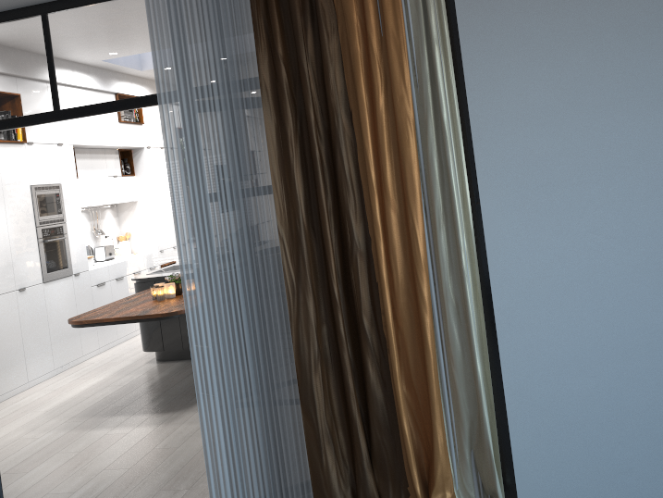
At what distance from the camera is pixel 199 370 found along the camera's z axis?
381cm

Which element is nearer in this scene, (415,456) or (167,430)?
(415,456)

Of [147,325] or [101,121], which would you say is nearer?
[147,325]

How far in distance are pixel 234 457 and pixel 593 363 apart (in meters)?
1.63

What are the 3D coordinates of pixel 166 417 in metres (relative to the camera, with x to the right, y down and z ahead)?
(-1.24, 1.27, 6.20)

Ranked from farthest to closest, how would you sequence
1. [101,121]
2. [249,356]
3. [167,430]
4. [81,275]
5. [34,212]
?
[101,121] → [81,275] → [34,212] → [167,430] → [249,356]

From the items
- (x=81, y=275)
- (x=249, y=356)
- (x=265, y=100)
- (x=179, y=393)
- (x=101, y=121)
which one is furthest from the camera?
(x=101, y=121)

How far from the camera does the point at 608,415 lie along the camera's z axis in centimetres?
352

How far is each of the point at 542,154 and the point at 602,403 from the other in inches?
41.7

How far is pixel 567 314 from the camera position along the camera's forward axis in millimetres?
3509

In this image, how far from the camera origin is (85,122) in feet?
30.9

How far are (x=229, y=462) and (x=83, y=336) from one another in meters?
5.59

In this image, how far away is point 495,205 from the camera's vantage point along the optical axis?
11.5 ft

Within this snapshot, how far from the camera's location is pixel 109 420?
6.30m

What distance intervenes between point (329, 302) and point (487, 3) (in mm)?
1430

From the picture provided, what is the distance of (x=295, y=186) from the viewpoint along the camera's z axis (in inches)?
138

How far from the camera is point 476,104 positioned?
3.49m

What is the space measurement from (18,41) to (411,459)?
111 inches

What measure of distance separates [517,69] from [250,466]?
2119 mm

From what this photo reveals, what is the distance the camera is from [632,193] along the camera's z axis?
3.41 m

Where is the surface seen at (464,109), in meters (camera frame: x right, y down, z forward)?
(0.60, -0.63, 3.70)

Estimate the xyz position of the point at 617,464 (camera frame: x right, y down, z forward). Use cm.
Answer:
(117, 88, 354)

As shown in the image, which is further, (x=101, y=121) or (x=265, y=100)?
(x=101, y=121)
